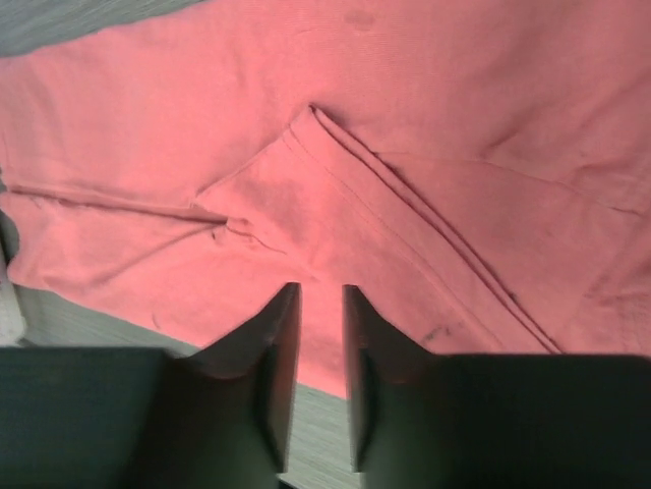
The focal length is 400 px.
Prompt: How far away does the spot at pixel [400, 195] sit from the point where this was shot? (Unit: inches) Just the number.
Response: 8

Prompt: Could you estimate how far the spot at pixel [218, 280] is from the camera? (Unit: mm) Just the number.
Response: 297

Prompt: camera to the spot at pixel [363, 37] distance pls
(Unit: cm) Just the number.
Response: 19

